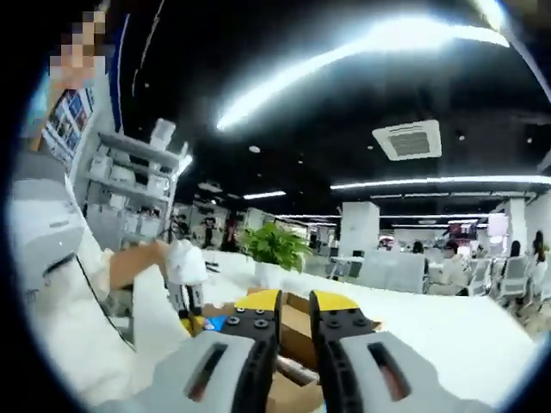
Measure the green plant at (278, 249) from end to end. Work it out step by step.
Actual size: about 32.9 cm
Opposite edges: (245, 231), (301, 261)
Size in pixels = sqrt((301 - 245)^2 + (261 - 231)^2) = 64 px
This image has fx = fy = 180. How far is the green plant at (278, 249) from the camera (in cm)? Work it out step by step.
Distance from the camera = focal length * actual size / size in pixels = 180 * 32.9 / 64 = 92.5 cm
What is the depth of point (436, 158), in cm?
222.1
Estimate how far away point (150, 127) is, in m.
2.408
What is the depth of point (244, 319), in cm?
7.4
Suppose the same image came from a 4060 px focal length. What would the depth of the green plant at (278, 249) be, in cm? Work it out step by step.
Distance from the camera = focal length * actual size / size in pixels = 4060 * 32.9 / 64 = 2087.1 cm
